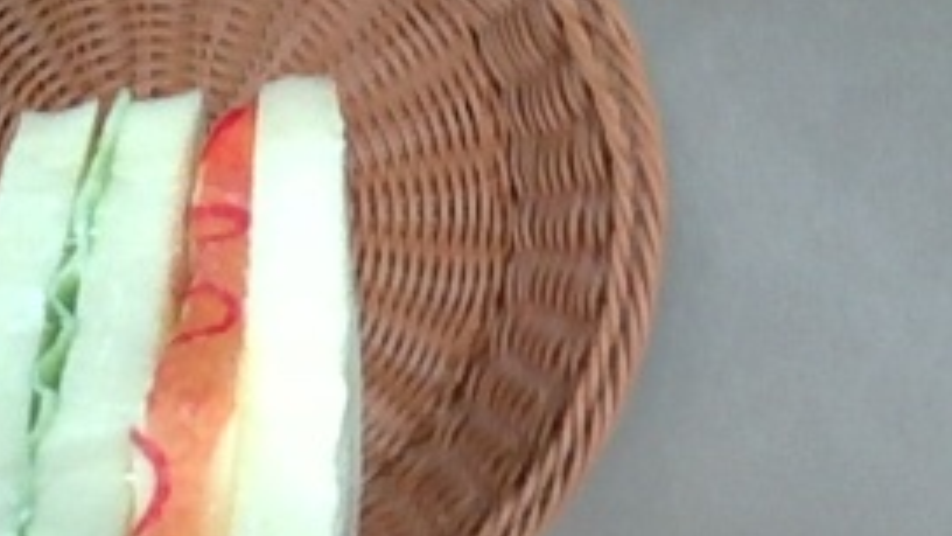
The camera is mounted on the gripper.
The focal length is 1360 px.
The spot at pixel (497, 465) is 0.045m above the table.
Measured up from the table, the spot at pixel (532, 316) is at 0.030m.
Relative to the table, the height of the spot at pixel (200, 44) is 0.018m.
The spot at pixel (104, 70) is 0.017m above the table.
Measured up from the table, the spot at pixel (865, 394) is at 0.000m.
